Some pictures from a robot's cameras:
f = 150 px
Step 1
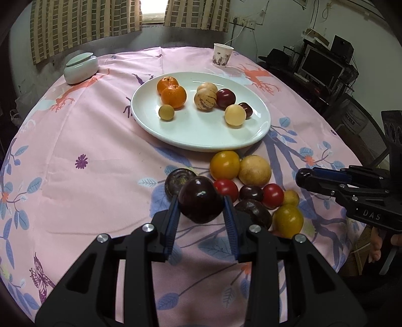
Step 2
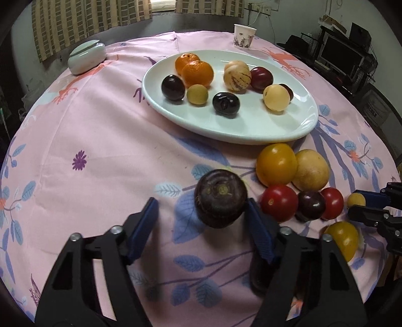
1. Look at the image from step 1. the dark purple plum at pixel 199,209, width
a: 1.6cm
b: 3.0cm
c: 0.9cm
b
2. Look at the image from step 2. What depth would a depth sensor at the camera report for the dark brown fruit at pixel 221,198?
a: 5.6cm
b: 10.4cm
b
